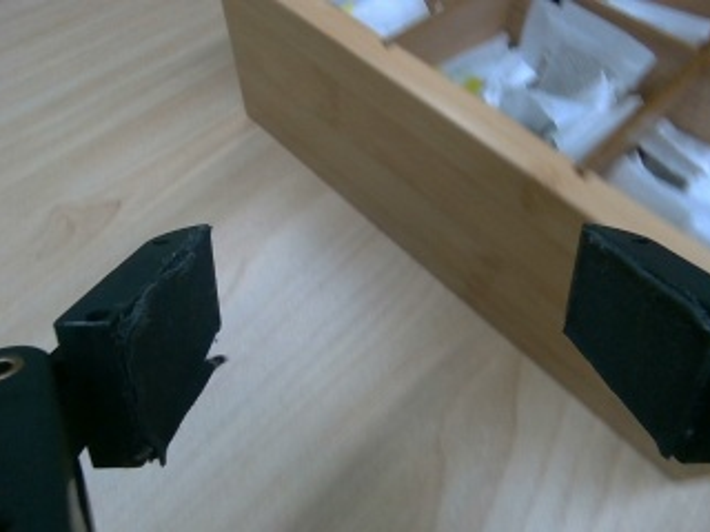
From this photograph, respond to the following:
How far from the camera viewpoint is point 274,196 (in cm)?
21.0

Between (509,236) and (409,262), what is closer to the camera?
(509,236)

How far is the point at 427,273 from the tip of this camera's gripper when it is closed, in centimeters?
8.2

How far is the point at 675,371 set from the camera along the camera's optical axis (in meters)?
0.065

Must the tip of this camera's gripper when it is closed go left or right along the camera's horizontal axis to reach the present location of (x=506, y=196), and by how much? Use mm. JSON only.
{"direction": "right", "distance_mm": 31}

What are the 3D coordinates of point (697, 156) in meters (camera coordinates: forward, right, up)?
(0.151, 0.109, 0.035)

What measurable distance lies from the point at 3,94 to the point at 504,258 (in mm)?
255

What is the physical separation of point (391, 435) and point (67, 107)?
0.218 meters

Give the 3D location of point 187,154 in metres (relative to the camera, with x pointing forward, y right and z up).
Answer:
(0.222, -0.077, 0.052)

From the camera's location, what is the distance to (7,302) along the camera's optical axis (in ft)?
0.598

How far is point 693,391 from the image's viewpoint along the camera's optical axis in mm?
61

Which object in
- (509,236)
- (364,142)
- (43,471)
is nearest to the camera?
(43,471)

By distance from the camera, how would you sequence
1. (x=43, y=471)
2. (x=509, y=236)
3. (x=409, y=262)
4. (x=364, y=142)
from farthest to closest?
(x=409, y=262) → (x=364, y=142) → (x=509, y=236) → (x=43, y=471)

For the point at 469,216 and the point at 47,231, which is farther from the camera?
the point at 47,231

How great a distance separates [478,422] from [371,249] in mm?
78

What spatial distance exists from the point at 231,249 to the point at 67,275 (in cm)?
6.4

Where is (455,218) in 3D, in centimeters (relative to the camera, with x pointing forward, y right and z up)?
(15.7, 3.3, 1.6)

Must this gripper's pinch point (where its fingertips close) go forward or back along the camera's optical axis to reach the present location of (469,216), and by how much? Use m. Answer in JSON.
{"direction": "forward", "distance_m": 0.040}

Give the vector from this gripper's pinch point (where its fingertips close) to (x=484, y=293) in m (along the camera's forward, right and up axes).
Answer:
(0.060, 0.035, -0.008)

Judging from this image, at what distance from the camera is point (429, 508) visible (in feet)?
0.486

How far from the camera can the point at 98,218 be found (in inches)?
7.98

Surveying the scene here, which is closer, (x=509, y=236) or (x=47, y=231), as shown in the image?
(x=509, y=236)

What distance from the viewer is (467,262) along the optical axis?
167 mm

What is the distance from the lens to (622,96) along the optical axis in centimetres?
15.5

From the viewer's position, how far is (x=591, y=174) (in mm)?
120

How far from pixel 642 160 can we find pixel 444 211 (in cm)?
6.8

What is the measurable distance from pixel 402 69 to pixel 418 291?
83 millimetres
